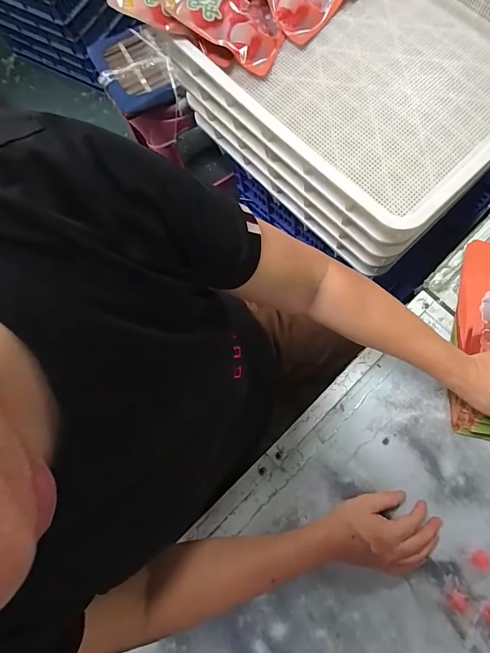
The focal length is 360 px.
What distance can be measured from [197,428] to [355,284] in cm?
24.0

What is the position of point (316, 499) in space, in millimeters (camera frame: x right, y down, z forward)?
(108, 241, 510)

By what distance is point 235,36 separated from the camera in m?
0.61

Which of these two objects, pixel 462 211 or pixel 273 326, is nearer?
pixel 273 326

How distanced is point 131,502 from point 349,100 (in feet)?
2.29

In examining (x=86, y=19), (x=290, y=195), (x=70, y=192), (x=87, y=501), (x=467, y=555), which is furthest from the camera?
(x=86, y=19)

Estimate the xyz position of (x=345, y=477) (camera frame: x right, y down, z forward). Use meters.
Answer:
(0.151, 0.217, 0.515)

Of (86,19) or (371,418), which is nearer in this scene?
(371,418)

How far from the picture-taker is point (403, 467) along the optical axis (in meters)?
0.51

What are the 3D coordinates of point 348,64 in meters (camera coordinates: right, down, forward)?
(0.199, -0.494, 0.617)

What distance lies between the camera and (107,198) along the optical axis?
0.22 m

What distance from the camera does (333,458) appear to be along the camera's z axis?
20.66 inches

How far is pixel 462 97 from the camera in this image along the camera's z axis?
0.56 m

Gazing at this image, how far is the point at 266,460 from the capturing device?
0.54m

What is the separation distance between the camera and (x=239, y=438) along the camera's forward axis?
42.7cm

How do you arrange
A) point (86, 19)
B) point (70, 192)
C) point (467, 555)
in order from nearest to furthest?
1. point (70, 192)
2. point (467, 555)
3. point (86, 19)

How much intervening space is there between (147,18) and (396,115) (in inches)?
18.34

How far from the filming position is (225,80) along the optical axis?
0.60 metres

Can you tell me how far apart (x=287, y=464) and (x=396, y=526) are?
16.3cm

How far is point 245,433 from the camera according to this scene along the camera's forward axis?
0.43m

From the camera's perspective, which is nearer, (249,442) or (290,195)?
(249,442)

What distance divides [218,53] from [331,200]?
33.7 cm

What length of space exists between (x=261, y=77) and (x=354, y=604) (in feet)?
2.79
